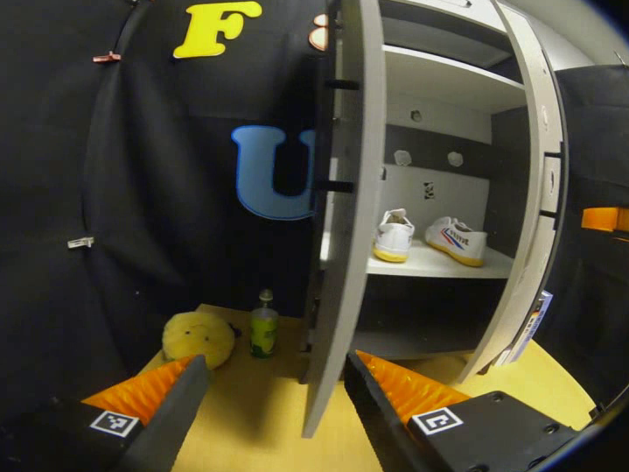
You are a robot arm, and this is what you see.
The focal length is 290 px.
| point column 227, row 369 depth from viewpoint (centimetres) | 52.5 |
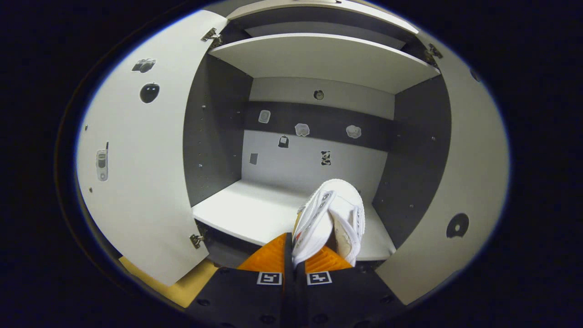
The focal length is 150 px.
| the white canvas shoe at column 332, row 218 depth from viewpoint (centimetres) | 12.4 |
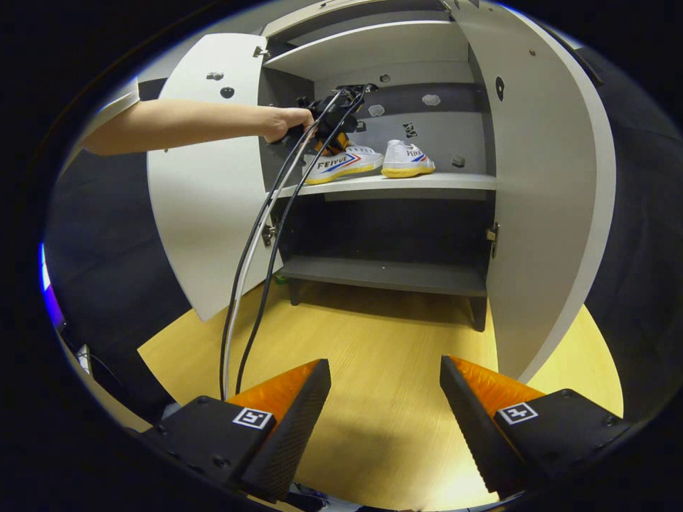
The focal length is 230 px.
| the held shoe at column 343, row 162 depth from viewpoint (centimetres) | 41.5 |
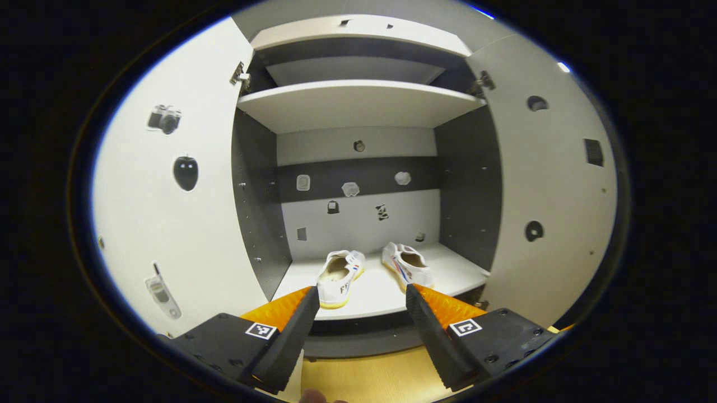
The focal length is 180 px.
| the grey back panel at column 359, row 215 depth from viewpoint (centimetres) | 51.6 |
